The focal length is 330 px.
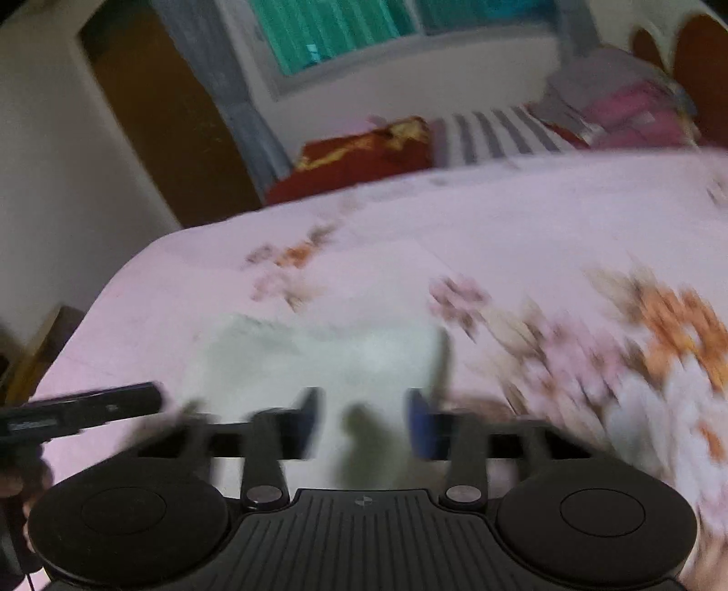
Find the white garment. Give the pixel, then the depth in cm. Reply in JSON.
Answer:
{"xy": [319, 359], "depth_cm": 25.0}

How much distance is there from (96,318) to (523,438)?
0.676 metres

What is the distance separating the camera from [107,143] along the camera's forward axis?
1622 mm

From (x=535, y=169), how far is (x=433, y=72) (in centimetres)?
142.8

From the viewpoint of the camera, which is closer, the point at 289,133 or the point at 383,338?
the point at 383,338

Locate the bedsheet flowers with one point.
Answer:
[674,328]

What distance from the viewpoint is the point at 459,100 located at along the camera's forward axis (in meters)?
1.390

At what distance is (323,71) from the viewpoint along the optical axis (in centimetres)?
140.8

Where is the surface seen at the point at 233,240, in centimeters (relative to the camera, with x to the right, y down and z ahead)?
(-18.2, -11.0, 46.1)

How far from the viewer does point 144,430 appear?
0.260m

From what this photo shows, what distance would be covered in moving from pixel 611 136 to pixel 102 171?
272.1 centimetres

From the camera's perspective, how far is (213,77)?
4.283 ft

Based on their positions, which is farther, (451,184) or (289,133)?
(289,133)

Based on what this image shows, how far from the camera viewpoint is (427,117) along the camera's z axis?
58.74 inches

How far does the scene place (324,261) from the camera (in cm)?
34.0

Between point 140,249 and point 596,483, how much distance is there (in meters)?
2.566

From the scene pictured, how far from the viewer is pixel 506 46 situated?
1125 millimetres

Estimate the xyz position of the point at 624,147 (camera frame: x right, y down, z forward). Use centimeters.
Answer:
(84.3, -53.5, 72.4)

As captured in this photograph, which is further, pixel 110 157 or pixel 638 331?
pixel 110 157
